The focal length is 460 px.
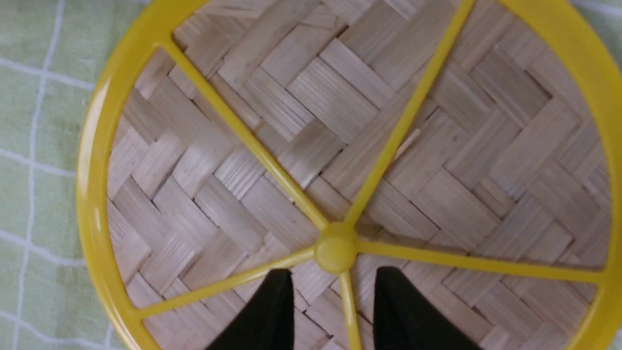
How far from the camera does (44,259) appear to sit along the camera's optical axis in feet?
0.70

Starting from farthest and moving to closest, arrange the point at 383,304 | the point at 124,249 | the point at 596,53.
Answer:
1. the point at 124,249
2. the point at 596,53
3. the point at 383,304

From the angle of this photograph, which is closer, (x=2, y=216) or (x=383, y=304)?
(x=383, y=304)

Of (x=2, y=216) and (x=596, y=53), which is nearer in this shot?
(x=596, y=53)

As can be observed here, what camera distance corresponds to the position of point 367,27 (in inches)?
6.39

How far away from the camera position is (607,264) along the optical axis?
0.543 ft

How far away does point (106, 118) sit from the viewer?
18.3cm

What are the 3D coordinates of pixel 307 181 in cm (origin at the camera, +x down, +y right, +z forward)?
(0.2, -0.1, 16.5)

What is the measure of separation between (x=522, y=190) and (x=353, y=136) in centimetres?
6.3

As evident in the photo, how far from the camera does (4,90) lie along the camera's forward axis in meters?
0.20

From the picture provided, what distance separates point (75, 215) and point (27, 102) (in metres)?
0.05

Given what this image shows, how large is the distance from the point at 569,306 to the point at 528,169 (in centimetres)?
5.4

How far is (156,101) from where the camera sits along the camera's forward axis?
177mm

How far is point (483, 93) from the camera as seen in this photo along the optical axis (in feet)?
0.53

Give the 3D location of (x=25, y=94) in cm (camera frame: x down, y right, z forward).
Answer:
(-3.5, -12.4, 20.3)

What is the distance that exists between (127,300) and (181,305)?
0.03 metres

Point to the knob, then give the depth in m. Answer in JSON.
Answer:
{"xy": [335, 253], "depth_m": 0.156}

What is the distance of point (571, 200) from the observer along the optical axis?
163 millimetres
